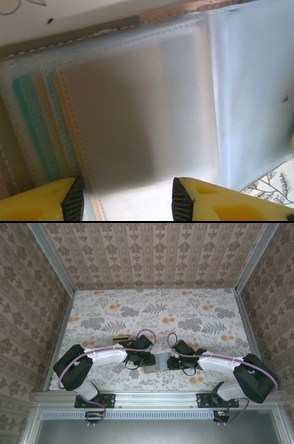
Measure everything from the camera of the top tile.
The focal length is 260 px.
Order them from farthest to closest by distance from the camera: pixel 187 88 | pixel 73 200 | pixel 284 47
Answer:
pixel 284 47, pixel 187 88, pixel 73 200

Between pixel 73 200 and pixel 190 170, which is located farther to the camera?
pixel 190 170

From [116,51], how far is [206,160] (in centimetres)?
6.8

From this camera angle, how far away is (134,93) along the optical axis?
9.0 cm

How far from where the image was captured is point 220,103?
0.115 metres

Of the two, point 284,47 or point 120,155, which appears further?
point 284,47

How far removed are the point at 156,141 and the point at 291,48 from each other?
0.079 meters

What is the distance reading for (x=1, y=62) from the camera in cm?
7.3

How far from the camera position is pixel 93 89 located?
0.273 feet

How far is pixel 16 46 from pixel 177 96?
5.8 cm

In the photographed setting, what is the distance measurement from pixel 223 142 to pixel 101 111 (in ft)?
0.209

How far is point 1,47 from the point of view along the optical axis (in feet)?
0.241

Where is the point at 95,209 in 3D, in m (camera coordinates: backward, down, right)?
(-0.101, 0.038, -0.020)

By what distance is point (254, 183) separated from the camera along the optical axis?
0.544ft

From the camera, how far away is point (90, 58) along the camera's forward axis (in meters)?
0.079

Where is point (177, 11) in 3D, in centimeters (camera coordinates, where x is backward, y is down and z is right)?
(-9.7, -3.7, 1.1)

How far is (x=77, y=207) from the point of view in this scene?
0.283ft

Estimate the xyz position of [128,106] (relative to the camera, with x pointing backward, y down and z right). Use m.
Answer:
(-0.091, -0.002, -0.007)

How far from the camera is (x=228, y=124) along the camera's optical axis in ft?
0.399

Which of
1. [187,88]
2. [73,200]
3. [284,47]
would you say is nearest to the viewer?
[73,200]
